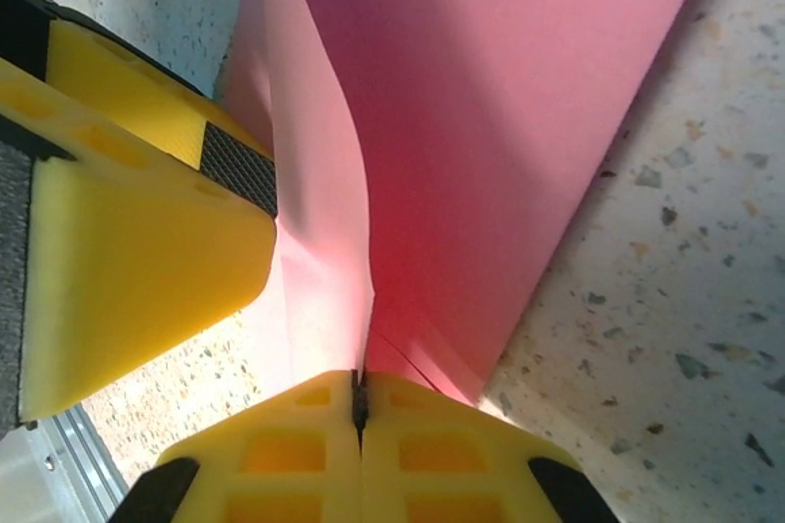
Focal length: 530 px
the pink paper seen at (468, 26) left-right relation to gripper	right
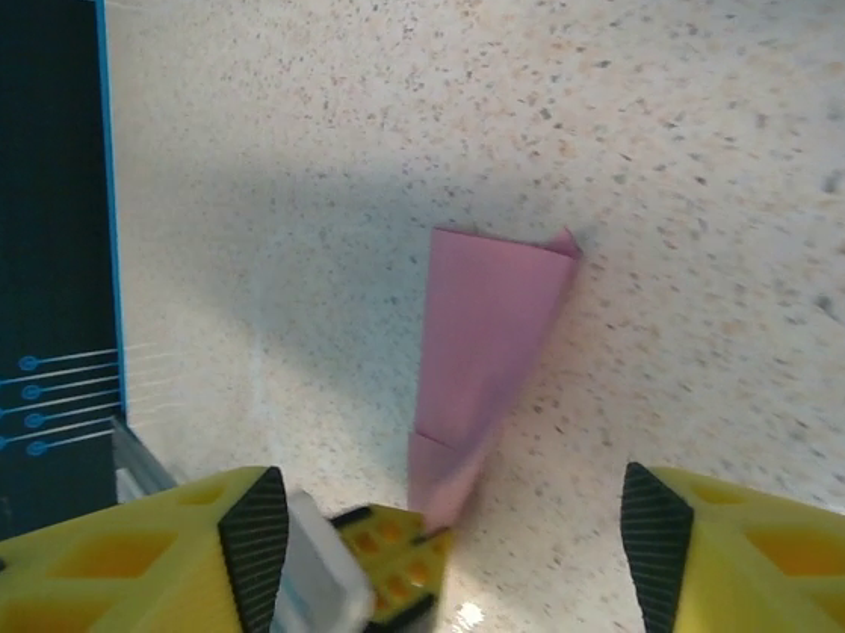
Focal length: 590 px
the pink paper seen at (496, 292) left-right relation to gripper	right
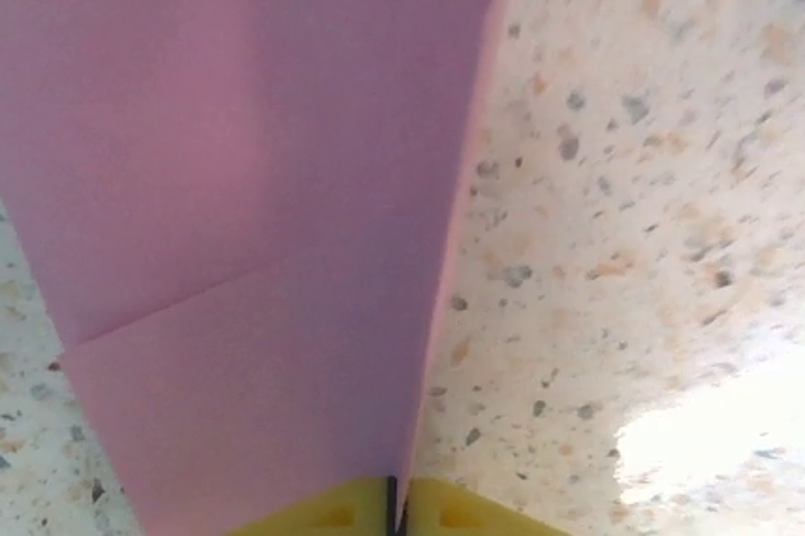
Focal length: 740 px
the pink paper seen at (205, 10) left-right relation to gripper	left
